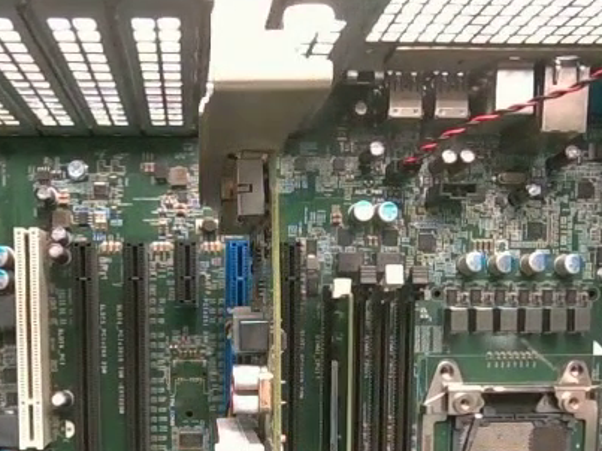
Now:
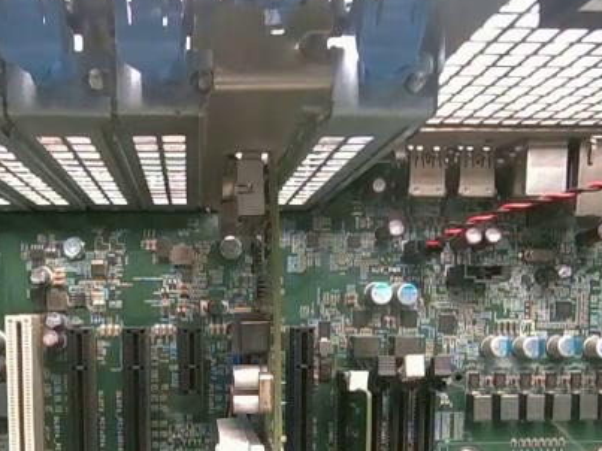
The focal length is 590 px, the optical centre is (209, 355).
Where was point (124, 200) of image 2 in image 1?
[125, 119]
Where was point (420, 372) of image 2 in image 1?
[400, 280]
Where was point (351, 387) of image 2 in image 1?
[336, 294]
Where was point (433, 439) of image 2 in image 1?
[414, 351]
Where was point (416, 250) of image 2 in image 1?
[395, 169]
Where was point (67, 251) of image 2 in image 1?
[72, 173]
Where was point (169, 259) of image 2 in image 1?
[166, 180]
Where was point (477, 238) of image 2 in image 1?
[452, 159]
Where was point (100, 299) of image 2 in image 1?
[102, 218]
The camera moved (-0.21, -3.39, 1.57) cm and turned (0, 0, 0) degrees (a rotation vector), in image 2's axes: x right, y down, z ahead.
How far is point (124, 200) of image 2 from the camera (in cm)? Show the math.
Match in image 1: (125, 119)
Lens distortion: small
Without the rotation = (125, 119) rotated by (0, 0, 0) degrees = (125, 119)
Shift in y = 119 − 200 = -81 px
Pixels from centre = 119 − 355 = -236 px
Depth = (focal length × move down − pixels from centre × move ahead) ÷ shift = (590 × (-3.39) − (-236) × 1.57) ÷ (-81) = (-2000.1 − (-370.52)) ÷ (-81) = -1629.58 ÷ (-81) = 20.1 cm
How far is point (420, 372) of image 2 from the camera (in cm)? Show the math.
Match in image 1: (400, 280)
Lens distortion: small
Without the rotation = (400, 280) rotated by (0, 0, 0) degrees = (400, 280)
Shift in y = 280 − 372 = -92 px
Pixels from centre = 280 − 355 = -75 px
Depth = (focal length × move down − pixels from centre × move ahead) ÷ shift = (590 × (-3.39) − (-75) × 1.57) ÷ (-92) = (-2000.1 − (-117.75)) ÷ (-92) = -1882.35 ÷ (-92) = 20.5 cm
